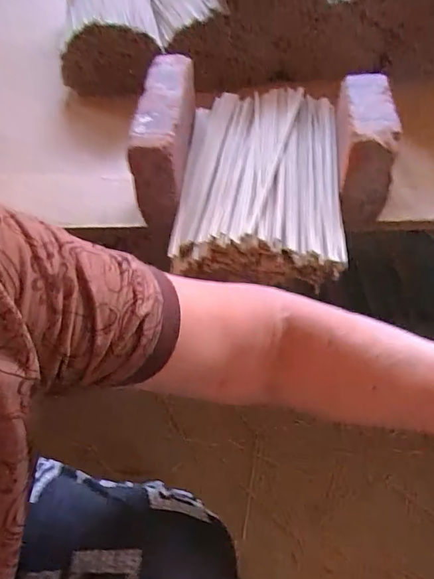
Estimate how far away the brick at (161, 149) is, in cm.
57.7
